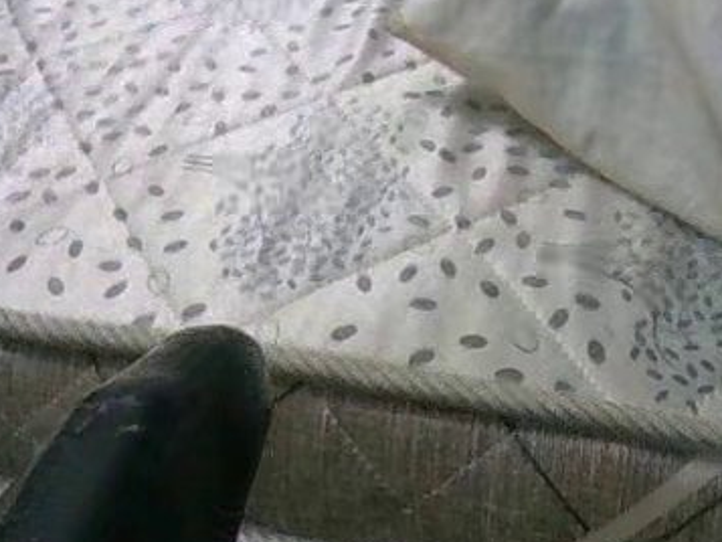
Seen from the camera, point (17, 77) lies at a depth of 0.40 m.
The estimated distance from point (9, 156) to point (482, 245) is 0.20 m.
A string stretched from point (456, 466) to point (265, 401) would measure 0.16 m.
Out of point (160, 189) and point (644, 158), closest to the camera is point (644, 158).
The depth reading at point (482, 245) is 0.29 m.
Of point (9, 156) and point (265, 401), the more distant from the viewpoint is point (9, 156).
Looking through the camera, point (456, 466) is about 0.25 m away.
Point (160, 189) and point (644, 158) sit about 0.19 m from each other.
